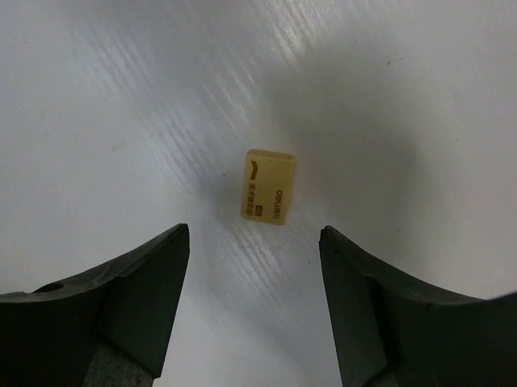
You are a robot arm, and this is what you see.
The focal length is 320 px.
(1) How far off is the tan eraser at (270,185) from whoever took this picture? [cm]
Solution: Maybe 14.3 cm.
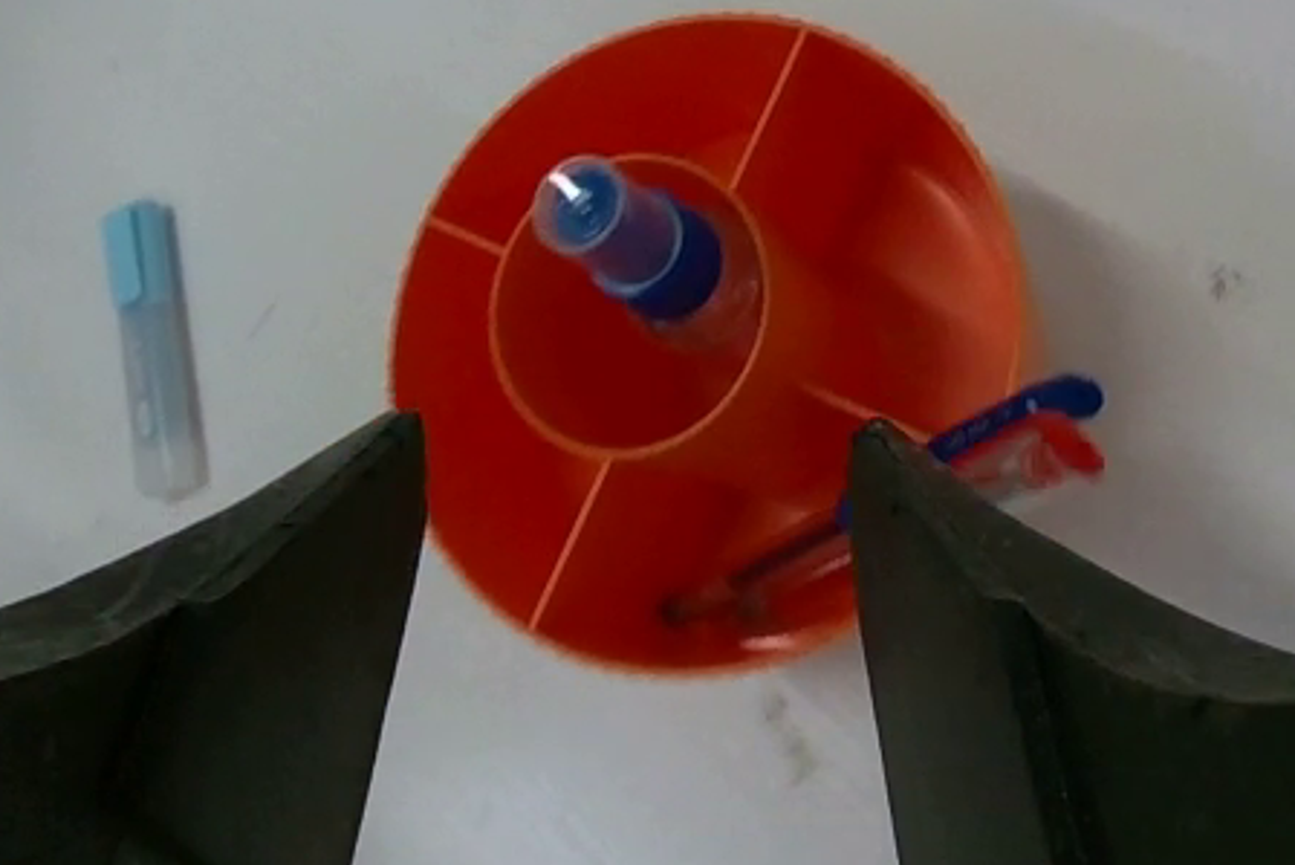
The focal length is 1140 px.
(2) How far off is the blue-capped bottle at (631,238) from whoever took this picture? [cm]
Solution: Maybe 19.4 cm.
